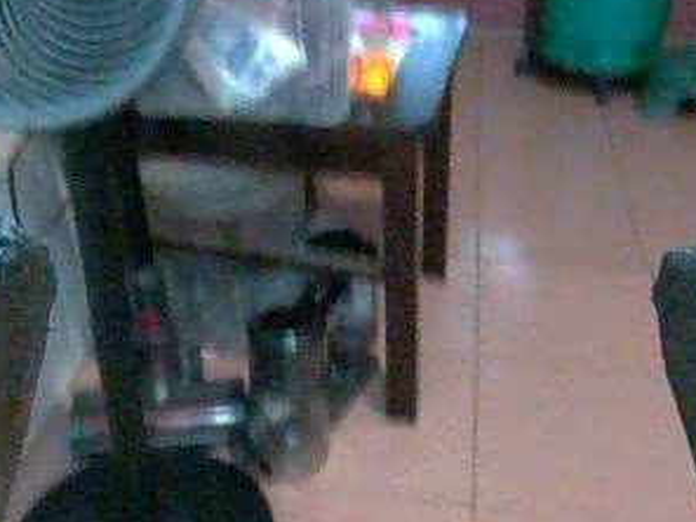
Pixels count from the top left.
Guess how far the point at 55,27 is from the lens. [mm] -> roughly 651mm
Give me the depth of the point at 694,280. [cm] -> roughly 9.8cm
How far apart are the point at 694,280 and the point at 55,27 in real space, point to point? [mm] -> roughly 624mm
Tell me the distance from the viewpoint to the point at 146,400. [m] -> roughly 1.189m
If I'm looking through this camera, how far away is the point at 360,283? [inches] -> roughly 47.7in
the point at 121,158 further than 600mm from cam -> yes
